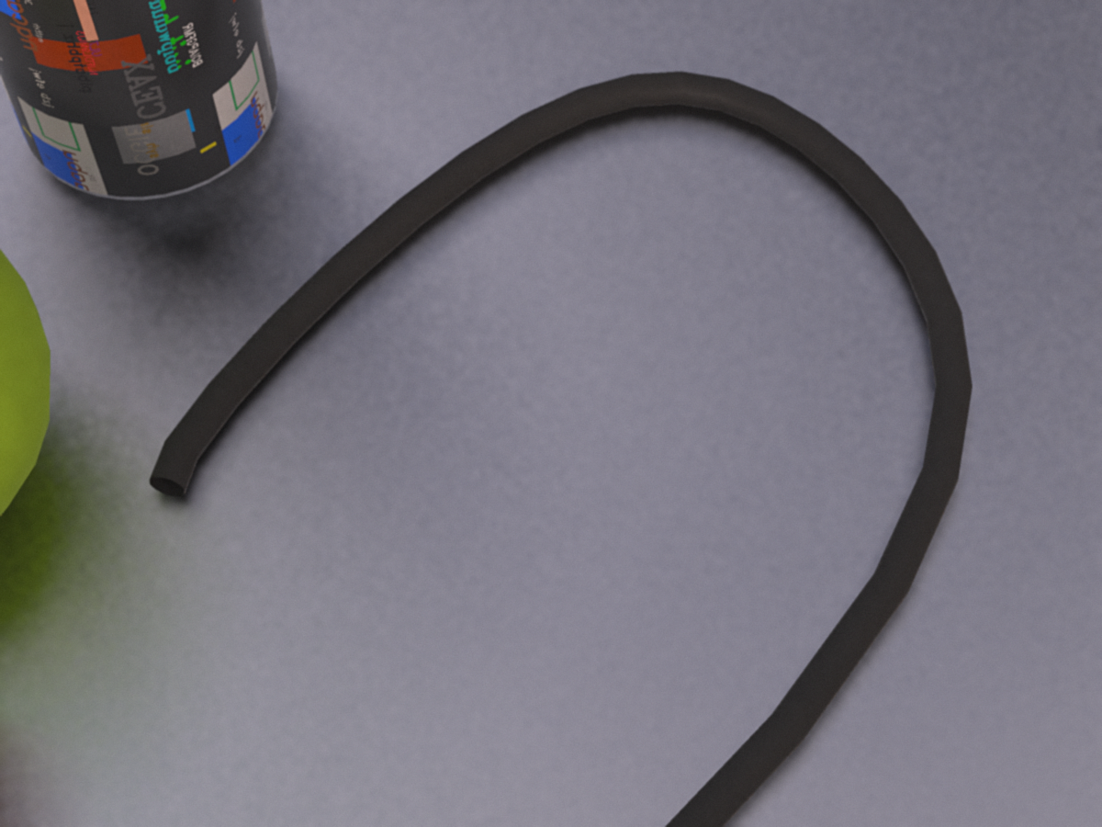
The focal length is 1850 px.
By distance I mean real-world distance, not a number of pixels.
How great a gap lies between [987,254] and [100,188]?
0.176 metres

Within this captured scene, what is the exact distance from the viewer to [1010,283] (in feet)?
1.184

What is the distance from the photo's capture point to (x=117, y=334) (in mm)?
357

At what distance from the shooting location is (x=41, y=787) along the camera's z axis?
0.310m

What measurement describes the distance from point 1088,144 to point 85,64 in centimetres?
19.9

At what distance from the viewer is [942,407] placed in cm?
33.9

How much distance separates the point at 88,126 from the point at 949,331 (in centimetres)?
16.7

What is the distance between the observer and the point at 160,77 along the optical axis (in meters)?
0.342

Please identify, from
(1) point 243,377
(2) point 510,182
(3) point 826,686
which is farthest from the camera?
(2) point 510,182

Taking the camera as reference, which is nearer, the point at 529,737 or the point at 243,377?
the point at 529,737

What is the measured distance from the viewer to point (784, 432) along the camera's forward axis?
1.129ft

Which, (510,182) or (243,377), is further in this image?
(510,182)

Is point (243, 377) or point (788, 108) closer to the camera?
point (243, 377)

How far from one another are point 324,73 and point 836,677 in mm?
170

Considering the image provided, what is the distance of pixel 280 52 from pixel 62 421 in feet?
0.320

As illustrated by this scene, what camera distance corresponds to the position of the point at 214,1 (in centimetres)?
33.8

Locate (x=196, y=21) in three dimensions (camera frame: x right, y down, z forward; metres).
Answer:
(-0.065, -0.071, 0.337)

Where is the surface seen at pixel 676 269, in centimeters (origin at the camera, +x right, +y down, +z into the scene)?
(2.5, -2.8, 36.4)

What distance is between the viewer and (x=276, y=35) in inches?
15.63

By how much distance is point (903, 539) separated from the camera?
325 millimetres

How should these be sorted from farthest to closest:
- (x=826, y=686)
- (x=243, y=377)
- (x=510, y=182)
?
(x=510, y=182) > (x=243, y=377) > (x=826, y=686)

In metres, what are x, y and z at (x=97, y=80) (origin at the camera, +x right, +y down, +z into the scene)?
(-0.083, -0.061, 0.339)

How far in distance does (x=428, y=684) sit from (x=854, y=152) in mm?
138
